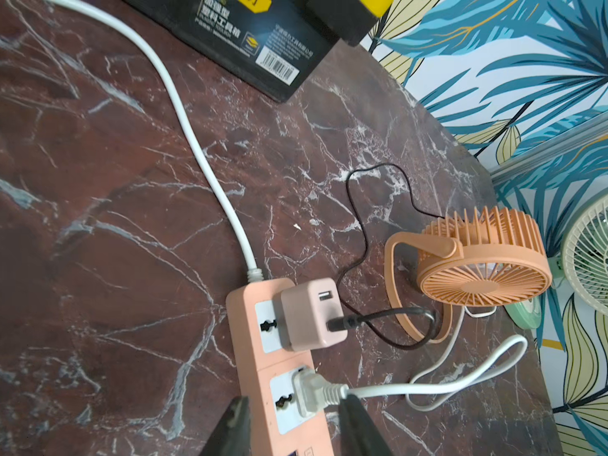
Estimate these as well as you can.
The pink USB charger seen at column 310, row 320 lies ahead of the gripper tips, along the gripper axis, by 0.079m.
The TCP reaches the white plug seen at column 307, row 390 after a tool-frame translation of 0.010m to the right, 0.083m down and 0.070m forward.
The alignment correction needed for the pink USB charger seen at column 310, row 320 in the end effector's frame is 0.011m to the right and 0.032m down.
